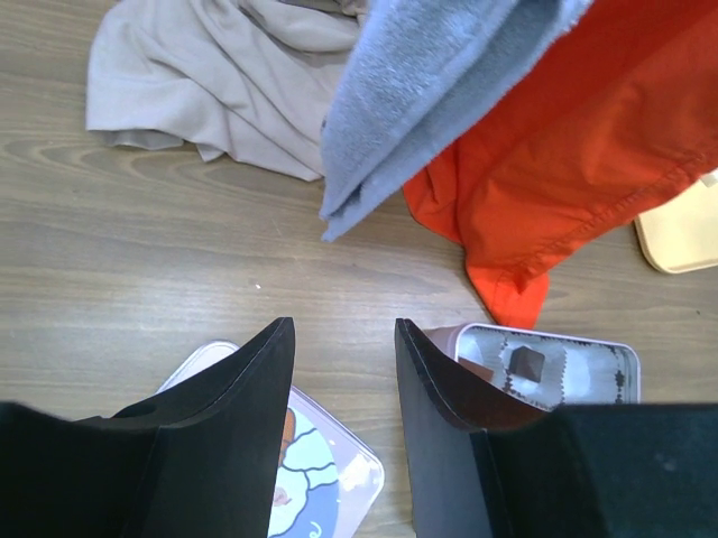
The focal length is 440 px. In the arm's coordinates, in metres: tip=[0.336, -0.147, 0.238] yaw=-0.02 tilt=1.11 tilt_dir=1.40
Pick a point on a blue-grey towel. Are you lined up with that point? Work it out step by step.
Blue-grey towel: at (432, 62)
Spot straight below the gripper: (274, 351)
Gap right in the picture ≈ 0.018 m
Gap up in the picture ≈ 0.081 m
Picture right, in the arm's axes = (cos(yaw), sin(yaw)) = (cos(-0.02), sin(-0.02)) = (1.000, -0.020)
Picture up, in the arm's axes = (-sin(yaw), cos(yaw)) = (0.020, 1.000)
Move = gap right × picture right + gap up × picture up = 0.018 × (1.000, -0.020) + 0.081 × (0.020, 1.000) = (0.020, 0.081) m
Goal = tip + move = (0.336, -0.147) + (0.020, 0.081) = (0.356, -0.066) m
Distance to move = √(0.020² + 0.081²) = 0.083 m
Lined up (within 0.02 m)? 0.083 ≥ 0.02, so no
